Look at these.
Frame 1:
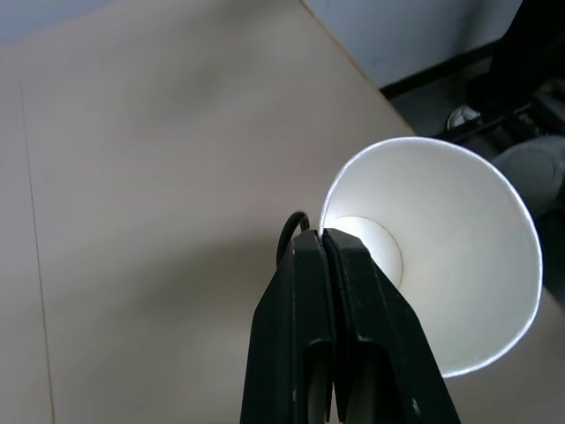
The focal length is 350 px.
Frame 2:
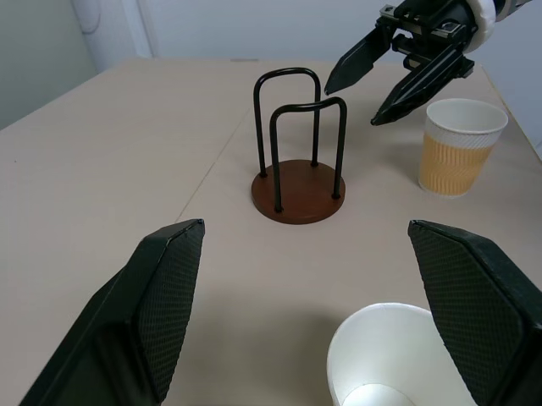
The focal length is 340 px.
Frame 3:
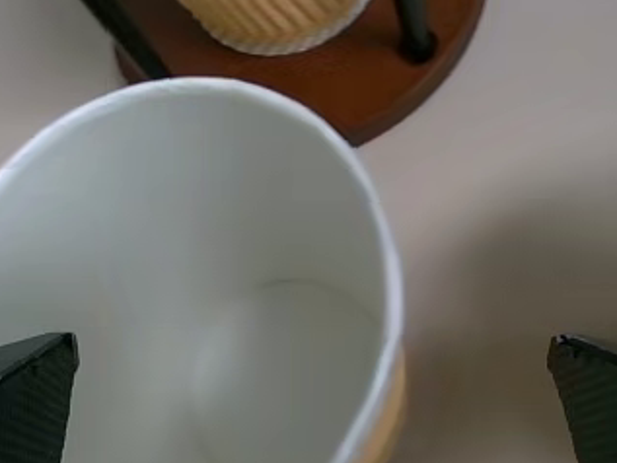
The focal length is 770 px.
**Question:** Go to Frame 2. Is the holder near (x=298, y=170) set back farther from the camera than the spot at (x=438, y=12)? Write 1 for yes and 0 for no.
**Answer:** 1

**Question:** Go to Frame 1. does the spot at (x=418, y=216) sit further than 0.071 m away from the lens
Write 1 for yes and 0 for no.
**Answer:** 1

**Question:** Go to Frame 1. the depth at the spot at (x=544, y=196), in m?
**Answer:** 0.404

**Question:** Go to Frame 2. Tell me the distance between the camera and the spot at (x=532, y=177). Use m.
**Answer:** 0.364

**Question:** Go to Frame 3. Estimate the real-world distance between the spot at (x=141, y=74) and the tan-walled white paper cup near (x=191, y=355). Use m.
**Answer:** 0.087

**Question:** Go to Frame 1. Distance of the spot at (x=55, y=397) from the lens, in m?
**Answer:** 0.286

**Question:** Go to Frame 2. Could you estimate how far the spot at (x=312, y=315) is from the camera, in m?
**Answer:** 0.259

